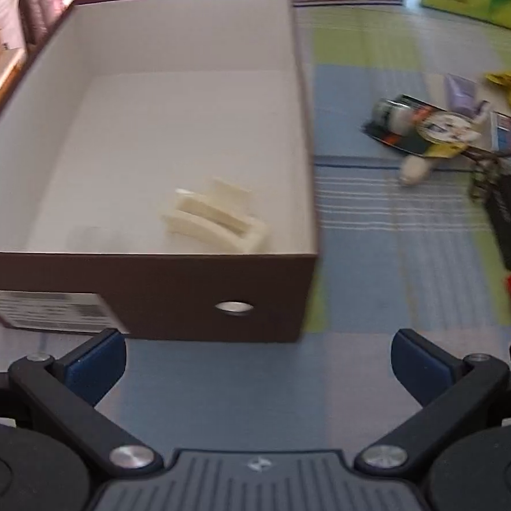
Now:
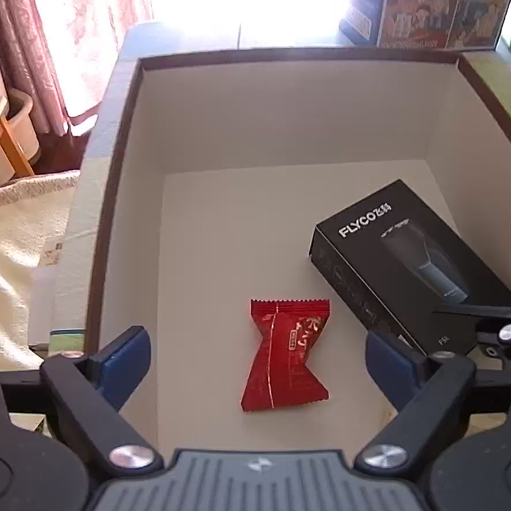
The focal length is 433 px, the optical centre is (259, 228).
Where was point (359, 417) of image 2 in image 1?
[161, 212]
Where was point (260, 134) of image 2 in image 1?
[152, 47]
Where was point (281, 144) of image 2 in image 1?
[167, 54]
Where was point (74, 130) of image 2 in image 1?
hidden
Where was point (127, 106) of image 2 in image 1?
[57, 22]
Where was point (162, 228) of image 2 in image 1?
[81, 105]
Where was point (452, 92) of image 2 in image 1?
[284, 13]
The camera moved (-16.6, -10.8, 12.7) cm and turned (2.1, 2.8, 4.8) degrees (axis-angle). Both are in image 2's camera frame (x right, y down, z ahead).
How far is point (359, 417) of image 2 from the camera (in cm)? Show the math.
Same point in image 1: (161, 212)
Lens distortion: too large to triangulate
Depth by eye: about 24.1 cm
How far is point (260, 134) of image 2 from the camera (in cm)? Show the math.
Same point in image 1: (152, 47)
Lens distortion: too large to triangulate
Depth by eye: about 33.7 cm
